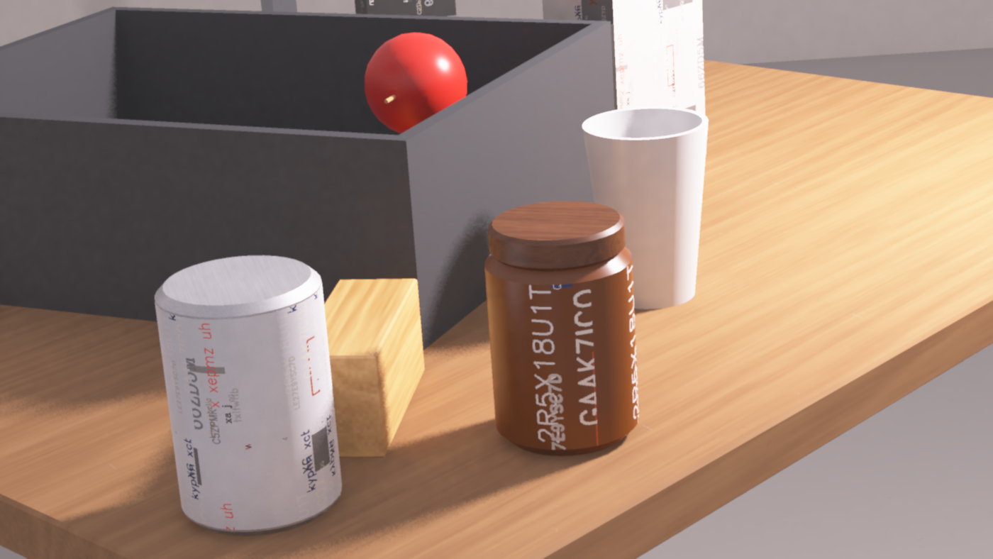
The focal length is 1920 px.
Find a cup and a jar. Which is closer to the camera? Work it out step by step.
Cup: at (652, 193), depth ≈ 107.1 cm
Jar: at (562, 328), depth ≈ 89.2 cm
Comparison: 89.2 < 107.1
Closer to the camera: jar
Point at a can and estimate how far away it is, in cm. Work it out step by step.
Location: (250, 394)
Opposite edges: (234, 257), (266, 533)
Apparent size = sqrt((266 - 234)^2 + (533 - 257)^2) = 278 px
Real size ≈ 12.6 cm
Depth = focal length * real size / apparent size = 1920 * 12.6 / 278 = 87.0 cm
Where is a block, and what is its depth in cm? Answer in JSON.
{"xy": [372, 360], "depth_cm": 91.3}
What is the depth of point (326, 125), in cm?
138.6
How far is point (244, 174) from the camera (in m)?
1.074
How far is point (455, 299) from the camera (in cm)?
109.4
